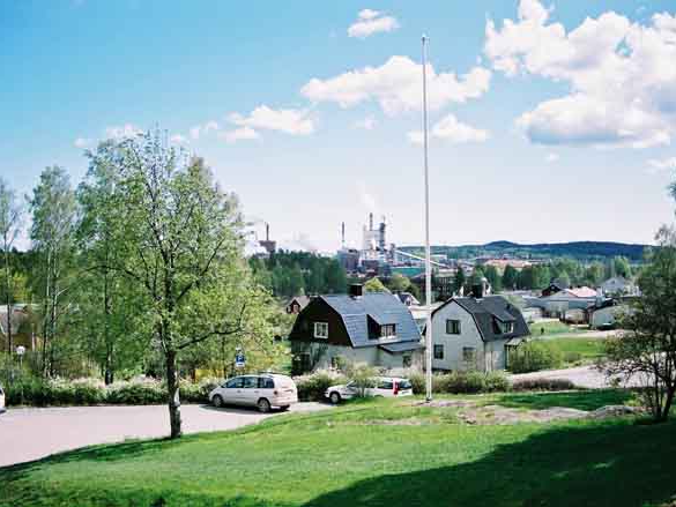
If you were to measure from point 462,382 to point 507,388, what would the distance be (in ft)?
6.61

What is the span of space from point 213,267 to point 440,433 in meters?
8.29

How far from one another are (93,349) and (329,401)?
42.1ft

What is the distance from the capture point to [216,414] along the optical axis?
25.1 meters

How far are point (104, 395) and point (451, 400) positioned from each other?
17109mm

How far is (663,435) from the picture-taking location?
11.9 m

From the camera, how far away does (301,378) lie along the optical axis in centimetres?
3060

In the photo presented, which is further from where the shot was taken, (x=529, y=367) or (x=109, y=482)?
(x=529, y=367)

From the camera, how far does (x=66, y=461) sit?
1653cm

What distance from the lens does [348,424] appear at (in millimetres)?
18002

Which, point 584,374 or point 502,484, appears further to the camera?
point 584,374

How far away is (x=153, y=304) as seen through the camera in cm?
1773

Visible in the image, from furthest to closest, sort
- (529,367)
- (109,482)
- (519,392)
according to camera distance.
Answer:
(529,367) → (519,392) → (109,482)

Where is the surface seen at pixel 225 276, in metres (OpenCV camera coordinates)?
(-3.46, 0.71, 18.88)

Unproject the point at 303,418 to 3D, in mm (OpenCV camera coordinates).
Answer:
(-1141, 5428, 20118)

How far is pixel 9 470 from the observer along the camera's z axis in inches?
630

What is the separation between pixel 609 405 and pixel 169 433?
46.4 ft

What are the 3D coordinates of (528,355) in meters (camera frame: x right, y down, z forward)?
(14.84, 7.92, 47.82)

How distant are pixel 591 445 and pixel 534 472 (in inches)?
92.7

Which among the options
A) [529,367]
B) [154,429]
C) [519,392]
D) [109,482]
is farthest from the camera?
[529,367]

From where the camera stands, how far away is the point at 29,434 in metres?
22.3

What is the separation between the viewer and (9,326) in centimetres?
3653

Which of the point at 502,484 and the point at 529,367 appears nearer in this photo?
the point at 502,484
